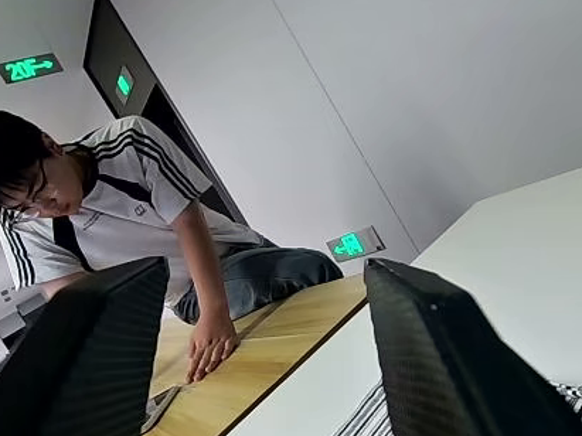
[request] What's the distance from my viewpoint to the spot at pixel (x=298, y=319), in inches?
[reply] Around 33.3 in.
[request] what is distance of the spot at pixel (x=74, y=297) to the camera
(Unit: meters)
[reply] 0.071 m or so.
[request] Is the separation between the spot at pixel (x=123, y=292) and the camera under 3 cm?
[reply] nope
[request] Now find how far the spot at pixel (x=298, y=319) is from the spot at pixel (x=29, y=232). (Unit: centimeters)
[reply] Approximately 68.2 cm.
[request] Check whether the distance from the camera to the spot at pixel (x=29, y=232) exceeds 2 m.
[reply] nope
